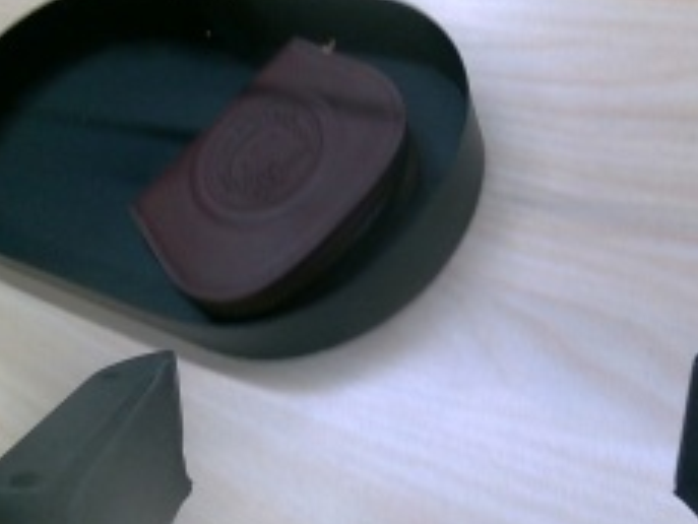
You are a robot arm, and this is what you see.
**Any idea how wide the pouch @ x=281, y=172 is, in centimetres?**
11 centimetres

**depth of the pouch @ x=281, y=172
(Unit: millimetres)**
237 millimetres

